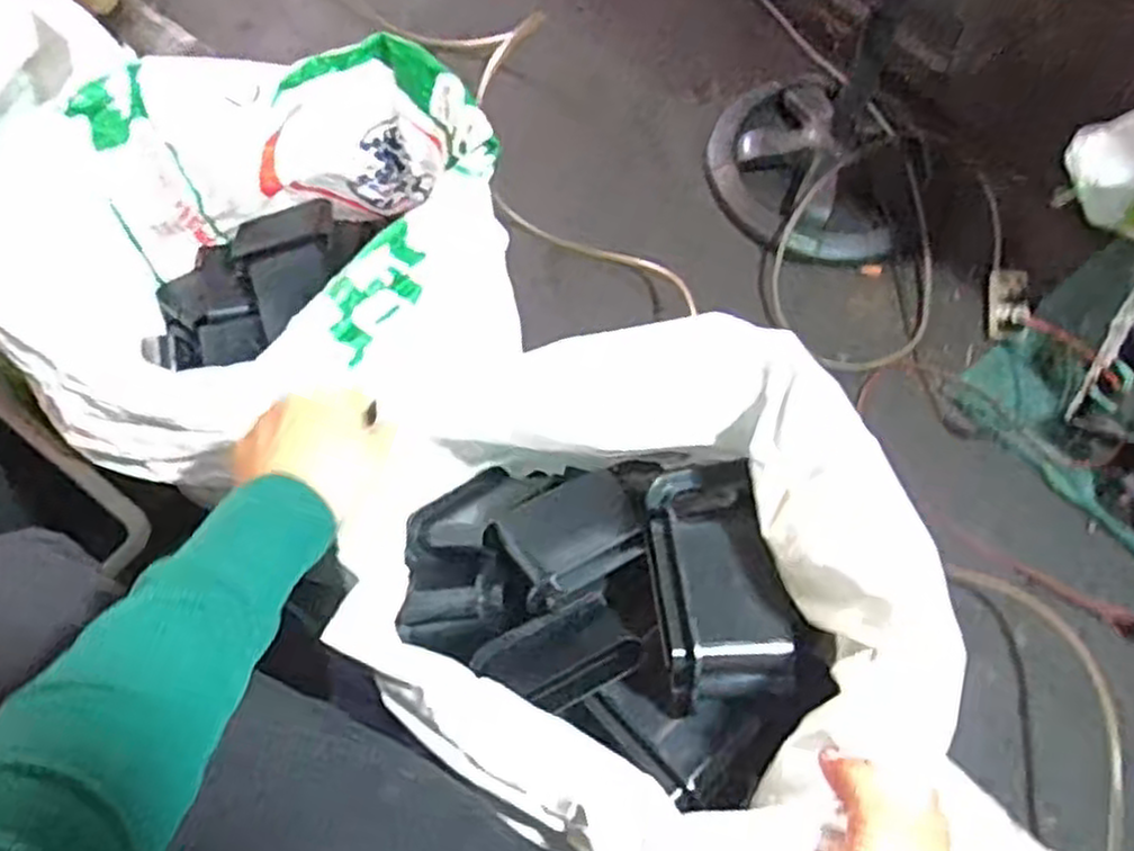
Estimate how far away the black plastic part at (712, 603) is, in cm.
57.8
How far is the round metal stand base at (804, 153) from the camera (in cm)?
137.7
